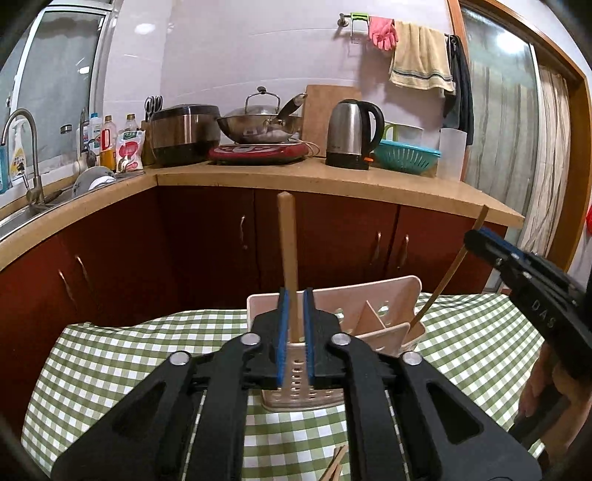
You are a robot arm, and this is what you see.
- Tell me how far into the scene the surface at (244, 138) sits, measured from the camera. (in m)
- 0.718 m.
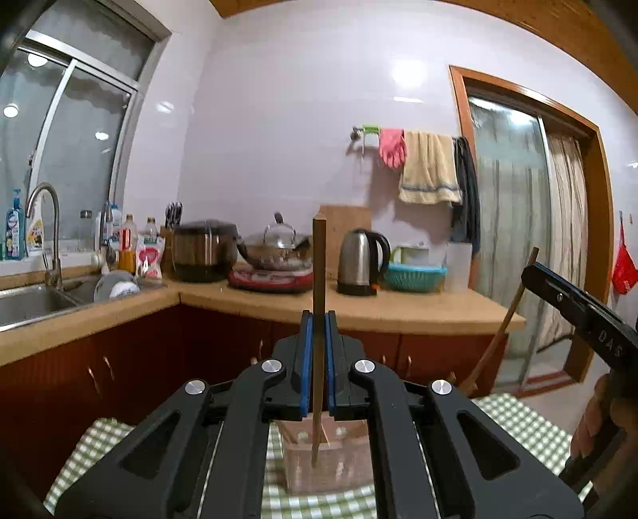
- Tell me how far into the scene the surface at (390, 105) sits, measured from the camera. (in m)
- 1.111 m.
